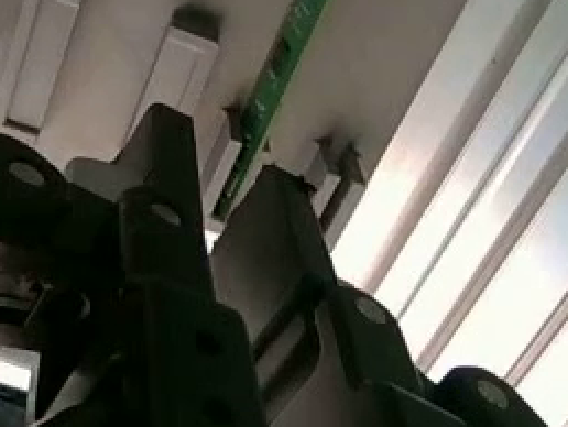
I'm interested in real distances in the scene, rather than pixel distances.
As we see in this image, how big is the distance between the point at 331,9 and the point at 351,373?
205mm

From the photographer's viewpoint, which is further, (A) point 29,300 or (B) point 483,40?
(B) point 483,40

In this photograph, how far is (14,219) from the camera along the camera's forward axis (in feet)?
0.343

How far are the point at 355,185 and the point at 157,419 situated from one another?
0.232m

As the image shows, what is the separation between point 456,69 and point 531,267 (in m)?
0.094

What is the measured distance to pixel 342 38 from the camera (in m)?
0.302

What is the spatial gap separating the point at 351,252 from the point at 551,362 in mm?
106

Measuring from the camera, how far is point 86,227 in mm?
117

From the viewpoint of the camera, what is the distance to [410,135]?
0.330m

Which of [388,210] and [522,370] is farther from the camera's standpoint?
[522,370]

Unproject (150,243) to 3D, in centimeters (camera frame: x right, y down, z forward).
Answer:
(-1.7, 0.4, 11.1)

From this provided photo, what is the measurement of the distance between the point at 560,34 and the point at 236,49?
0.366 ft

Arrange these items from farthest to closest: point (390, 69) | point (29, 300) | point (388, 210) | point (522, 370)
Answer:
point (522, 370)
point (388, 210)
point (390, 69)
point (29, 300)

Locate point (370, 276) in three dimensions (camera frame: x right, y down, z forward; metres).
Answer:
(0.034, 0.025, 0.362)

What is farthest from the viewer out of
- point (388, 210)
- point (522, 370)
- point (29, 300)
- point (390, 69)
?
point (522, 370)

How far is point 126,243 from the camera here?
11.0 centimetres

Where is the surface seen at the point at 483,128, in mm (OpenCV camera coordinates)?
(71, -31, 332)

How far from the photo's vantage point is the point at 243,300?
0.462 feet

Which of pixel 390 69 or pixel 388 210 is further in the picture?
pixel 388 210

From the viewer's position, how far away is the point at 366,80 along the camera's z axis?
12.23 inches

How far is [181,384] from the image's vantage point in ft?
0.277

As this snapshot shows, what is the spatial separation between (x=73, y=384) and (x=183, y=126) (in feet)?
0.195

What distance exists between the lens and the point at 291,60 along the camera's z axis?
28.4 cm
